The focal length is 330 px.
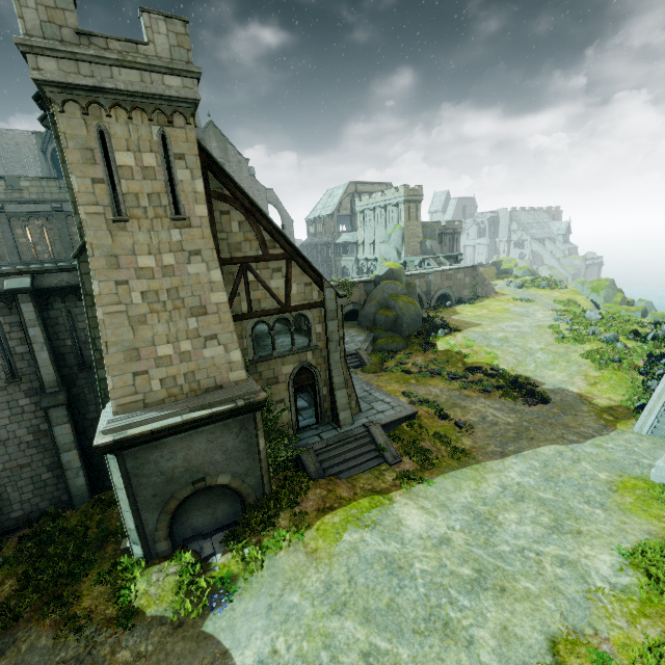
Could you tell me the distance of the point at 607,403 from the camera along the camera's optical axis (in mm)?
20000

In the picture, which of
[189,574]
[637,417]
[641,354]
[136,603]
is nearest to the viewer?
[136,603]

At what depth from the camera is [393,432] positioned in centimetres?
1788

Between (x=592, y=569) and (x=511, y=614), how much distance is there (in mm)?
3282

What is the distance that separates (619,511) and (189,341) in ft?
55.4

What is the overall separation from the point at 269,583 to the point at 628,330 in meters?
33.5

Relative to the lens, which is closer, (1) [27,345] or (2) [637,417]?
(1) [27,345]

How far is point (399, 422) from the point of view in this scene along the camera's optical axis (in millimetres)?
18266

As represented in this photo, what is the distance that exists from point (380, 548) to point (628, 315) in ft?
119

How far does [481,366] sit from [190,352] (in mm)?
22761

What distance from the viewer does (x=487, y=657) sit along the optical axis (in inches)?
323

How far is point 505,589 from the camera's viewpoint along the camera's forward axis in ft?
31.9

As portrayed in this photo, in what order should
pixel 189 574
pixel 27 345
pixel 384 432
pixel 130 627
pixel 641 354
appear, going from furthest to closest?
1. pixel 641 354
2. pixel 384 432
3. pixel 27 345
4. pixel 189 574
5. pixel 130 627

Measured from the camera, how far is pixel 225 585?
34.8ft

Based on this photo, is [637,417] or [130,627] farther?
[637,417]

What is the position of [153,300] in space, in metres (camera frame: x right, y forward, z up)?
(-5.75, 10.67, 1.02)

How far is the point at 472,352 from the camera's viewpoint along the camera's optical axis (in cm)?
2845

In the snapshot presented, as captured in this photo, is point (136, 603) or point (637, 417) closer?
point (136, 603)

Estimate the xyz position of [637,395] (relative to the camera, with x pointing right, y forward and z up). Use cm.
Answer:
(1890, 2061, -390)

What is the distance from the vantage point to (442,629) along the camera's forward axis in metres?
8.84

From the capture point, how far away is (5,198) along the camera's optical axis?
2255 centimetres

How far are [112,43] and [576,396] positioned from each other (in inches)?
1075

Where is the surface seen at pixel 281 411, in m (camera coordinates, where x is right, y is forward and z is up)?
(-2.50, 16.14, -3.86)
